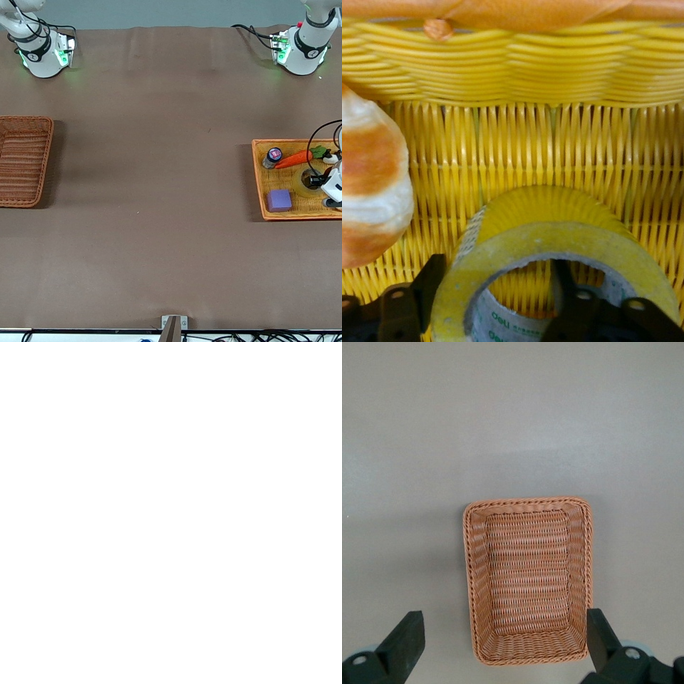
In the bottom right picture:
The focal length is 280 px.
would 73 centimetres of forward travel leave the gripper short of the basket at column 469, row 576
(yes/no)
no
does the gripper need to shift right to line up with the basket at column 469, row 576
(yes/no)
no
